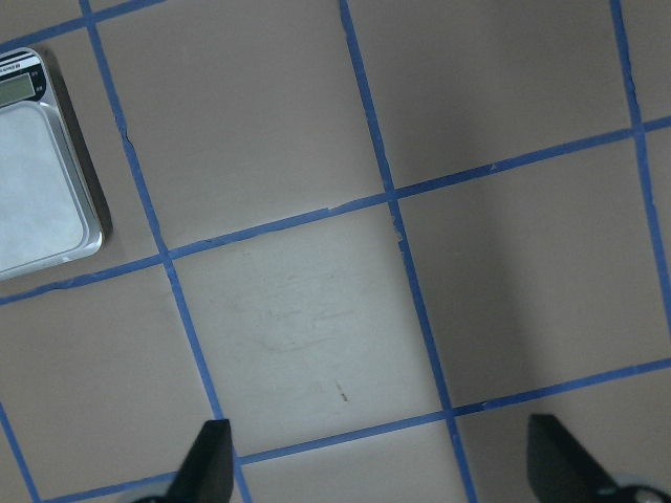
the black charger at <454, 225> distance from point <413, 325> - No black charger in view
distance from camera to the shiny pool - Shiny pool not found
estimated depth of the silver scale - 458 millimeters
measured depth of point <182, 231> - 498 millimeters
